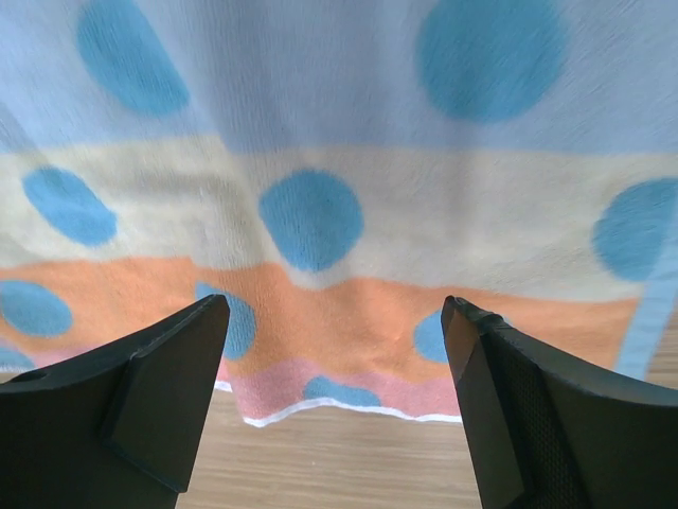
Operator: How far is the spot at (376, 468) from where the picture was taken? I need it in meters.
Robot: Approximately 0.283 meters.
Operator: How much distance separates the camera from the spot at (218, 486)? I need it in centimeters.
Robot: Looks like 34.1 centimeters.
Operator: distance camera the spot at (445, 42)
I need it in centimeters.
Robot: Depth: 13.2 centimeters.
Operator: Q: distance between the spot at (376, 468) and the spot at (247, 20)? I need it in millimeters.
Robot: Best guess: 273 millimeters.
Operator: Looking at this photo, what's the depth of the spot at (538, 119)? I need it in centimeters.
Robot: About 13.9 centimeters.
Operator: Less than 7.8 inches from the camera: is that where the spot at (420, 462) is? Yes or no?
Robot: no
